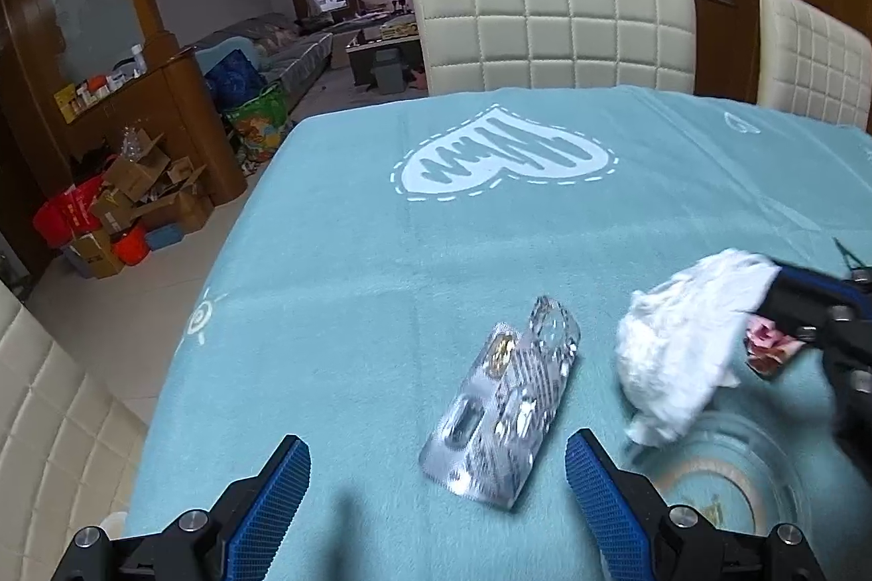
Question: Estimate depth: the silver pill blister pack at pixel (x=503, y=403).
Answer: That's 13 cm.

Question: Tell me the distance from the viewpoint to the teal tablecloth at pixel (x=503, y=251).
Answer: 21 cm, roughly.

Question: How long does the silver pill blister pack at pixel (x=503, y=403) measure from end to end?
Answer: close to 8 cm

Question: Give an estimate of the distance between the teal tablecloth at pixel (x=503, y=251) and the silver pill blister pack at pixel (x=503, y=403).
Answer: 11 cm or so.

